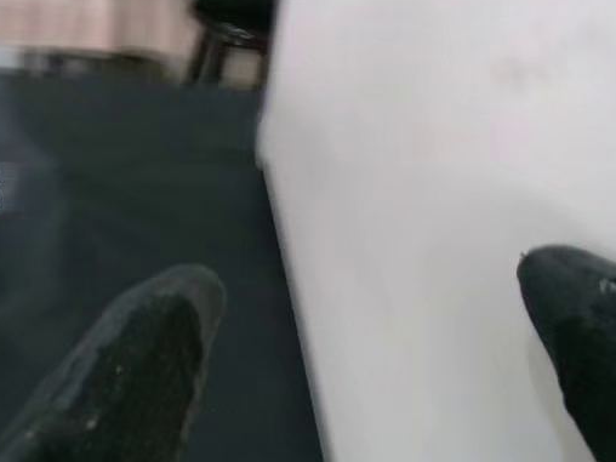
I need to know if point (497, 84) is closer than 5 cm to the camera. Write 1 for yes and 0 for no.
0

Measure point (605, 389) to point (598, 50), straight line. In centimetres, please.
It's about 6.2 cm.

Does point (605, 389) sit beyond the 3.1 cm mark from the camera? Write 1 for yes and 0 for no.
1

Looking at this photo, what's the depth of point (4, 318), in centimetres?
Estimated at 28.6 cm.

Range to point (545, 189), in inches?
That's 4.0 in.

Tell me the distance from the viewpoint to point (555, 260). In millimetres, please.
Depth: 85 mm.

